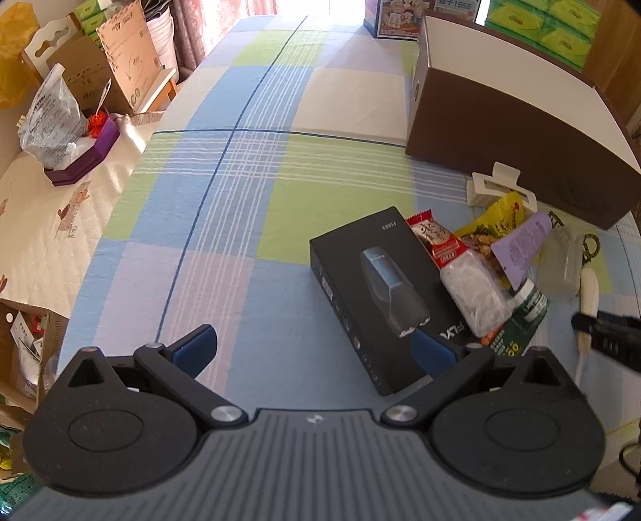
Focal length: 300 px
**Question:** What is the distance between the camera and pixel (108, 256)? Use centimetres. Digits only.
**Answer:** 27.2

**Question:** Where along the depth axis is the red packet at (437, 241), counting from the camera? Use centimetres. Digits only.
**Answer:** 24.6

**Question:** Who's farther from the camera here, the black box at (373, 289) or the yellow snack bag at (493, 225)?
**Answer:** yellow snack bag

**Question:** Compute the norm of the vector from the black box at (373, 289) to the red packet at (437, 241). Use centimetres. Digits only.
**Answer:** 8.4

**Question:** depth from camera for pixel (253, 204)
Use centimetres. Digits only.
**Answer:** 30.1

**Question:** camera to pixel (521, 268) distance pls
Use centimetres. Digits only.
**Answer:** 22.5

